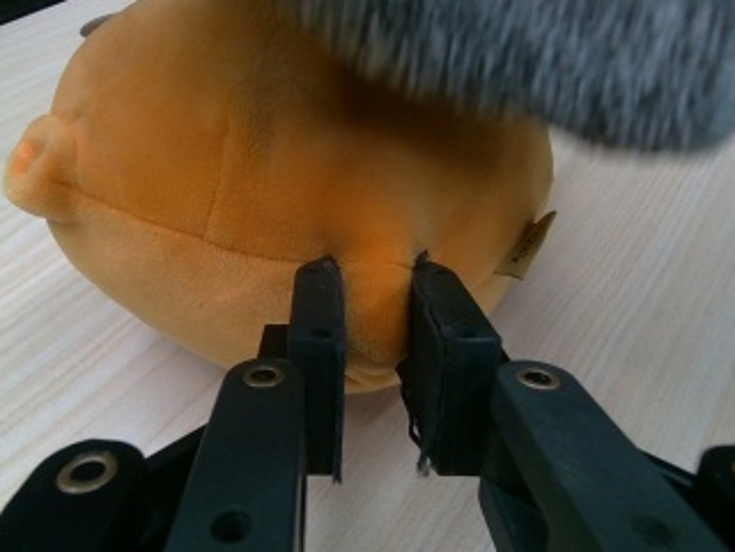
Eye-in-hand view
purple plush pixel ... Can't see any purple plush
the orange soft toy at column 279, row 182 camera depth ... 90 mm
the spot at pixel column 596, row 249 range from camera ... 196 mm
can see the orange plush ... Yes
